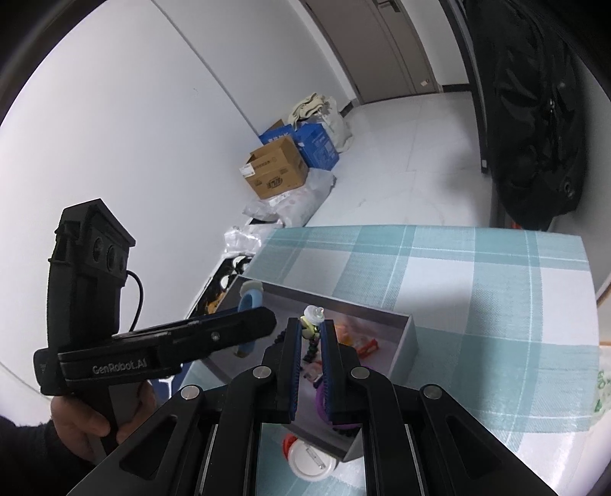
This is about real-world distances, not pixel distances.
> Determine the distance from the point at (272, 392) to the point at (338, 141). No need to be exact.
About 1.5 metres
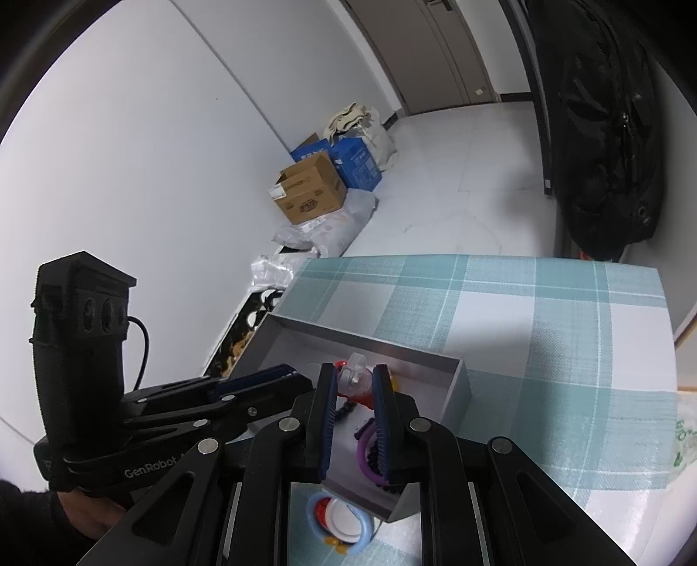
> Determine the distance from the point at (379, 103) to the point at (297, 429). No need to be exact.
About 2.4 metres
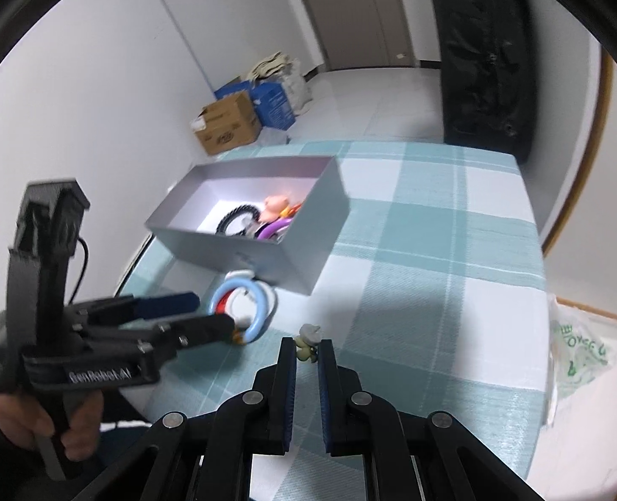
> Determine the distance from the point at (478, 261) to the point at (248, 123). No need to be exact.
About 1.1 metres
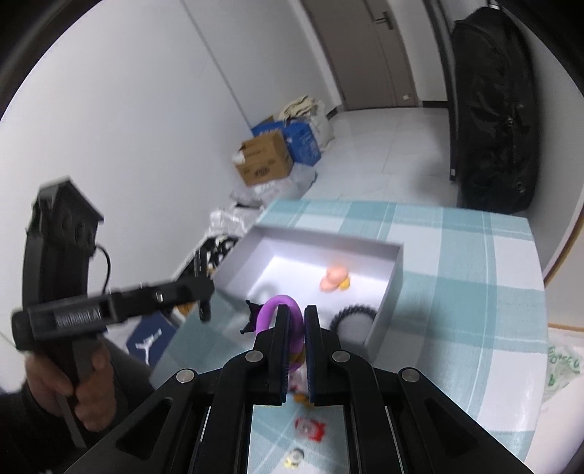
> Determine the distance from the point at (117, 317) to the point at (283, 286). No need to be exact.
About 0.2 metres
